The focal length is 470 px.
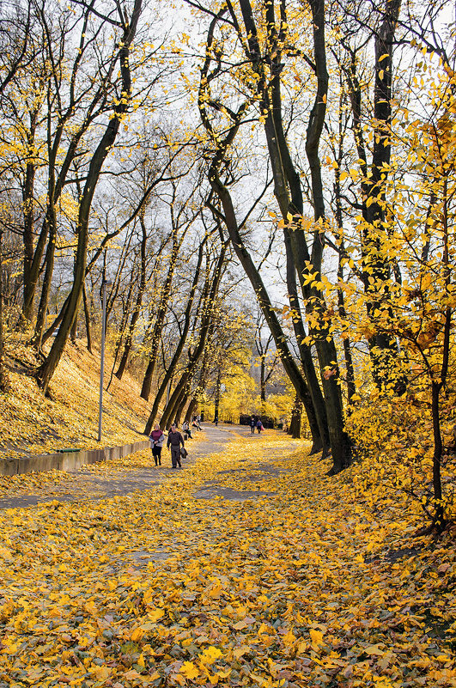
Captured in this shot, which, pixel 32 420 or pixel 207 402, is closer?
pixel 32 420

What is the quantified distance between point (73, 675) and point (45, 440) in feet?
32.2

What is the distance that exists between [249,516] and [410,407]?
3.58 meters

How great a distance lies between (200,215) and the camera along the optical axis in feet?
72.2

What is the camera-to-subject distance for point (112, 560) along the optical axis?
526 cm

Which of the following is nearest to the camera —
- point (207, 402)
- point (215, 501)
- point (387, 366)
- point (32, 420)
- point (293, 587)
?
point (293, 587)

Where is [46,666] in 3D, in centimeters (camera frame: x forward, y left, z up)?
(297, 115, -204)

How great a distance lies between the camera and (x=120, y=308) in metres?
34.8

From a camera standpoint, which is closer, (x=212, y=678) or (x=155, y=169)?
(x=212, y=678)

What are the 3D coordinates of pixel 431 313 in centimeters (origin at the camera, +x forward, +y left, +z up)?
(360, -156, 23)

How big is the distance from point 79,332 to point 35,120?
21.0 metres

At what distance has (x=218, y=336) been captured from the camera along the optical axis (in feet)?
99.8

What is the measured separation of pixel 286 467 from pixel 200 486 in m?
3.43

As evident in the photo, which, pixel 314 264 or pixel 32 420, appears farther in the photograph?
pixel 32 420

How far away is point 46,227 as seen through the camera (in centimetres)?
1522

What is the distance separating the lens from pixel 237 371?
43688 mm

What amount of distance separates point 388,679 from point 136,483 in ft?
31.1

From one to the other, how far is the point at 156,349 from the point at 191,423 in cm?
1863

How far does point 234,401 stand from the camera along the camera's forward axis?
5688 centimetres

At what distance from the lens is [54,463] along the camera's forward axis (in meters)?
10.7

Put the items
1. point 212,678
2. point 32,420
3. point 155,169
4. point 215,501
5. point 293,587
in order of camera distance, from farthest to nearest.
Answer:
1. point 155,169
2. point 32,420
3. point 215,501
4. point 293,587
5. point 212,678

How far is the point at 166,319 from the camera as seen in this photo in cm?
2759

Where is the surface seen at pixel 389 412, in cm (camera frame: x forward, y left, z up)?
(636, -219, -93)
